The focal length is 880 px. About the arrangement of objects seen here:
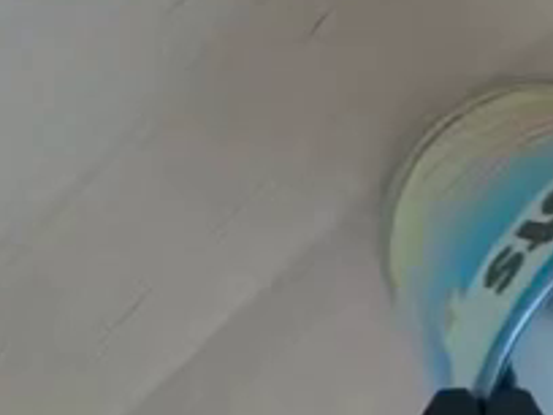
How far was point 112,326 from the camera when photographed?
0.723ft

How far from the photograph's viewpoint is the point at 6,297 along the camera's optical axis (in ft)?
0.726

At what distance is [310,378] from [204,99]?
73 millimetres

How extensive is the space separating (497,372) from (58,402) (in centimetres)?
15.1

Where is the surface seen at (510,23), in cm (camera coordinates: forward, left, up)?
(19.3, -5.2, 4.0)

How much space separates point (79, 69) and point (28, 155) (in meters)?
0.024

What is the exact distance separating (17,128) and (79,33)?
0.027 metres

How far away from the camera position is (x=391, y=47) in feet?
0.646

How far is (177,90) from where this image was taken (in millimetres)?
205

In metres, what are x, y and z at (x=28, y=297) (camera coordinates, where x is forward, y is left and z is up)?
(0.221, 0.060, -0.022)

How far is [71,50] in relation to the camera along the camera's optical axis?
205mm

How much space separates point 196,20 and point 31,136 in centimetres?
4.7

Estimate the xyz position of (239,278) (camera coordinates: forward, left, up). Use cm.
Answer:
(21.4, 0.8, -1.7)

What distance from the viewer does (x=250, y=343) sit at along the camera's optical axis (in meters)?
0.218

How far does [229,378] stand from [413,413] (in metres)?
0.048

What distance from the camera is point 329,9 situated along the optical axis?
0.645 ft

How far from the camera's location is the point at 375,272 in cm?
21.0

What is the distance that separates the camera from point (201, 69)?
7.98 inches
